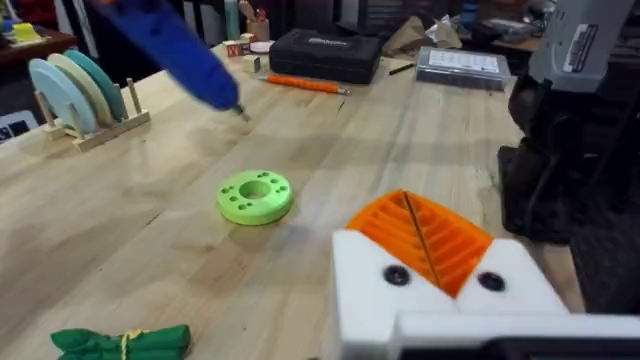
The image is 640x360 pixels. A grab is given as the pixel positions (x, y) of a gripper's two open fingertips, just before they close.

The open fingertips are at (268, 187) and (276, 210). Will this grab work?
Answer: No

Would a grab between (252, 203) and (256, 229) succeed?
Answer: Yes

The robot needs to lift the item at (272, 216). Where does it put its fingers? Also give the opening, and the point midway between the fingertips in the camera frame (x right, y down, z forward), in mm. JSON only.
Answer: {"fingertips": [[215, 214], [293, 212]], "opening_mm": 90, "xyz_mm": [-73, 35, 425]}

